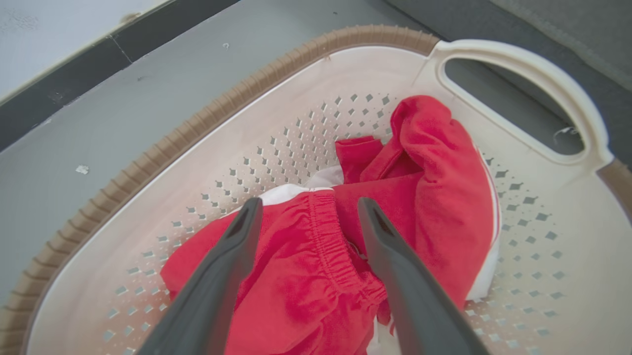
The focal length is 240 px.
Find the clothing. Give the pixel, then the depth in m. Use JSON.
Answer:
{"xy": [316, 257], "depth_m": 0.143}

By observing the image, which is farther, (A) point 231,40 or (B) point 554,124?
(A) point 231,40

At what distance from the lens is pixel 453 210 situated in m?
0.124

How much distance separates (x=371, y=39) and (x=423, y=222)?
117 mm

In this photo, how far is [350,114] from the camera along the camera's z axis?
0.205m

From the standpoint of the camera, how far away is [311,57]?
0.152 metres

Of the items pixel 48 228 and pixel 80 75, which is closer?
pixel 48 228

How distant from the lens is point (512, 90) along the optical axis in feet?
0.971

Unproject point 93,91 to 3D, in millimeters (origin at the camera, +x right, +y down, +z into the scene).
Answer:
(-289, -102, 301)

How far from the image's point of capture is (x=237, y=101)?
0.138 meters

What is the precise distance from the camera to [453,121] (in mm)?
149

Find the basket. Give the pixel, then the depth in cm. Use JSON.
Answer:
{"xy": [276, 123], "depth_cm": 17.4}

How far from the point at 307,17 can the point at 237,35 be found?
115mm

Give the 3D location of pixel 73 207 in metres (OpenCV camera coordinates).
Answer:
(-0.256, 0.040, 0.244)

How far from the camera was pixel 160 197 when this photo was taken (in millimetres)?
138

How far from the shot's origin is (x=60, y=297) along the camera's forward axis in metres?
0.111

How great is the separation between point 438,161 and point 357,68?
86mm

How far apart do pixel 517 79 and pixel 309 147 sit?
25.1 centimetres

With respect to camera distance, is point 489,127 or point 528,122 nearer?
point 489,127
